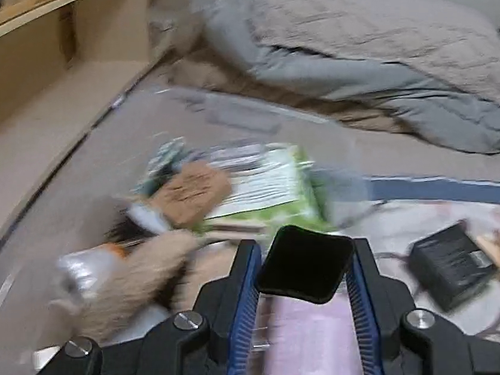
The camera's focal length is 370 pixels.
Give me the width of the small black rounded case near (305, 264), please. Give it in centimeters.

Approximately 2.4 centimeters.

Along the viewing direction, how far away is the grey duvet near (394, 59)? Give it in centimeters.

Estimated at 78.4 centimeters.

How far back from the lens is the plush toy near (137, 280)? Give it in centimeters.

Estimated at 20.8 centimeters.

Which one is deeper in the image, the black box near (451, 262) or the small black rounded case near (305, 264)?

I'd go with the black box.

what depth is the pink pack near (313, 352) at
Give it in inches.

8.5 inches, roughly.

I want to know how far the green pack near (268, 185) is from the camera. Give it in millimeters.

Roughly 363 millimeters.

